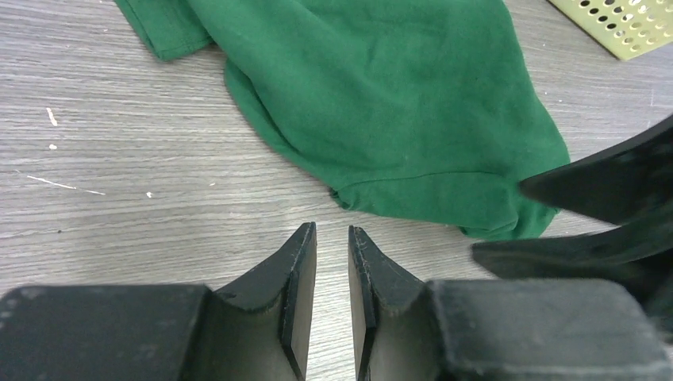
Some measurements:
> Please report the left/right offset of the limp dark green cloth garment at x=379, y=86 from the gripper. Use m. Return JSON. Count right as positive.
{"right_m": 0.032}
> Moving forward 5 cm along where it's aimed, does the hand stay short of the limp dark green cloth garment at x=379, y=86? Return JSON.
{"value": true}
